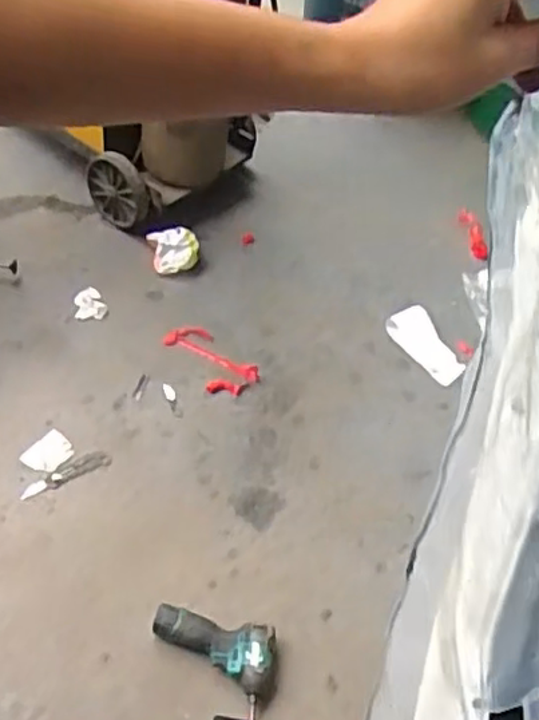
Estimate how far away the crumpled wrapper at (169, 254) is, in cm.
192.7
